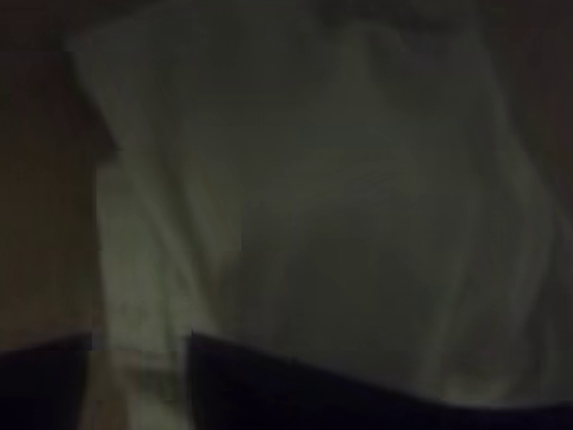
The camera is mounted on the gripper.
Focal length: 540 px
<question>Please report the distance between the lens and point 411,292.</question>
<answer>About 22.0 centimeters from the camera.</answer>
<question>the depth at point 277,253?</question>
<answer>Roughly 19.7 centimeters from the viewpoint.</answer>
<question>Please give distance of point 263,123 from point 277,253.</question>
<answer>They're about 5.1 centimeters apart.</answer>
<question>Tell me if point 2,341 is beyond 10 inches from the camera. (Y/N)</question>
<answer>N</answer>
